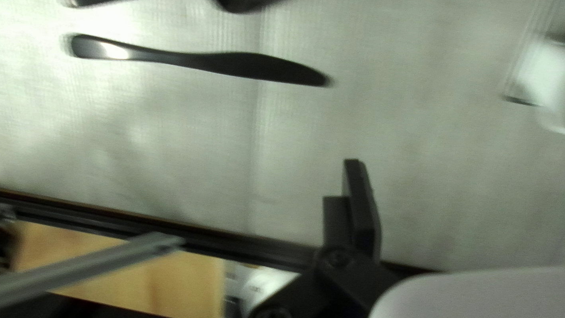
Operator: Tell which is farther away: the surface at (8, 219) or the surface at (481, 195).
Robot: The surface at (8, 219)
Operator: please estimate depth for the surface at (541, 259)
Robot: 39.5 cm
Operator: Determine the distance from the surface at (8, 219) to the surface at (140, 40).
Robot: 27.2 cm
Operator: Quick one: depth of the surface at (400, 39)?
Robot: 33.5 cm
Operator: what is distance of the surface at (140, 40) to the camera
Robot: 38.9 cm
